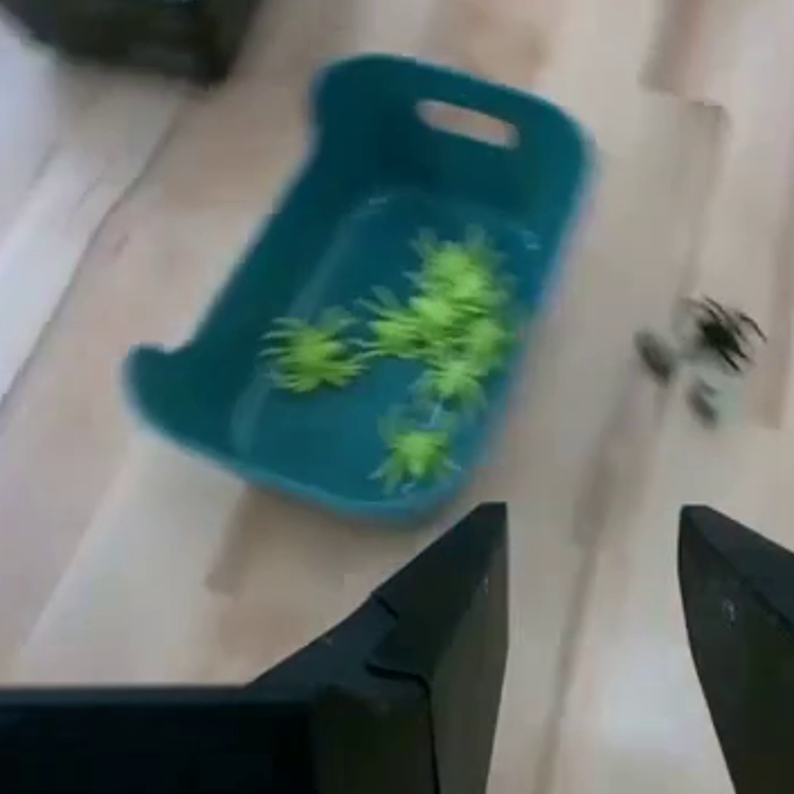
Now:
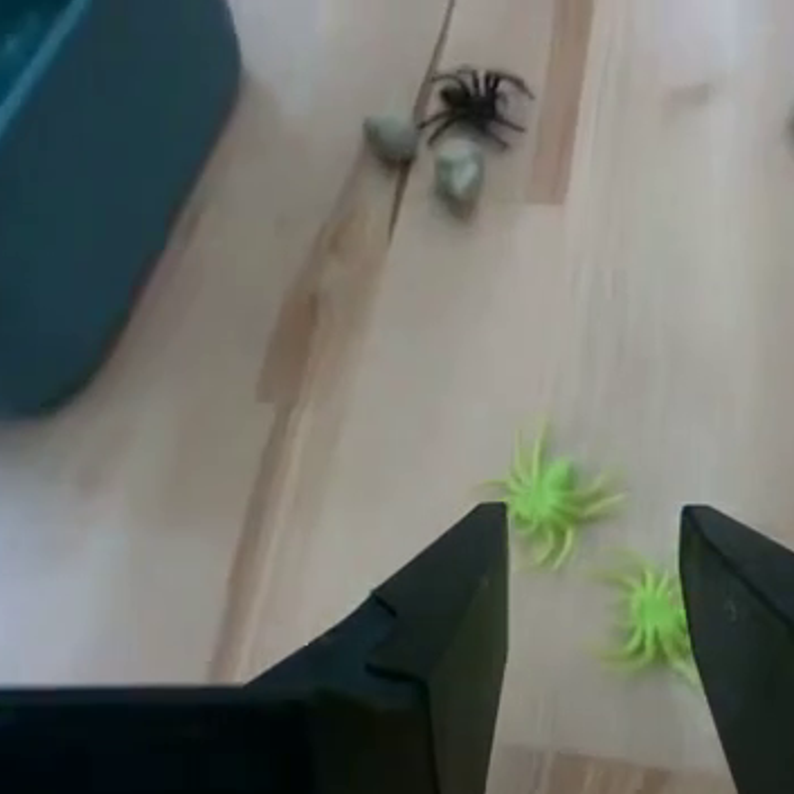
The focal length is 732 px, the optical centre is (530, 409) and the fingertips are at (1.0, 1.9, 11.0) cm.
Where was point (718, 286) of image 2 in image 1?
out of view
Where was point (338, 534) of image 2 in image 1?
[631, 651]
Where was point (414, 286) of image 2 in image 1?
[676, 473]
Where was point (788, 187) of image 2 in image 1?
out of view
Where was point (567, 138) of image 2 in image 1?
[783, 376]
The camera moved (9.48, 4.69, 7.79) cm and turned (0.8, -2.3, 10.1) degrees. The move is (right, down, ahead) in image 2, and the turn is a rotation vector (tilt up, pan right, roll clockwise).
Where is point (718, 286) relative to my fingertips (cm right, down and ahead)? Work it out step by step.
In image 1: out of view, so can't triangulate
Estimated depth ≈ 17.5 cm
Right of the camera = (x − centre x) × depth ÷ focal length = (718 − 530) × 17.5 ÷ 732 = 4.5 cm
Down from the camera = (y − centre y) × depth ÷ focal length = (286 − 409) × 17.5 ÷ 732 = -2.9 cm
From the fingertips = (right, down, depth) − fingertips = (4.5, -2.9, 17.5) − (1.0, 1.9, 11.0) = (3.5, -4.8, 6.5) cm
Would the fingertips close on that exact spot? no
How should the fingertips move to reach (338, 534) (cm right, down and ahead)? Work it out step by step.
In image 1: (631, 651)
Lens distortion: small
Without the rotation = (631, 651) rotated by (-0.8, 2.3, -10.1) degrees = (704, 640)
Disparity in x = 704 − 338 = 366 px
Pixels from centre = 704 − 530 = 174 px
Depth = (focal length × move right − pixels from centre × move ahead) ÷ disparity = (732 × 9.48 − 174 × 7.79) ÷ 366 = (6939.36 − 1355.46) ÷ 366 = 5583.9 ÷ 366 = 15.3 cm
Right of the camera = (x − centre x) × depth ÷ focal length = (338 − 530) × 15.3 ÷ 732 = -4.0 cm
Down from the camera = (y − centre y) × depth ÷ focal length = (534 − 409) × 15.3 ÷ 732 = 2.6 cm
From the fingertips = (right, down, depth) − fingertips = (-4.0, 2.6, 15.3) − (1.0, 1.9, 11.0) = (-5.0, 0.7, 4.3) cm
Would the fingertips close on that exact spot? no
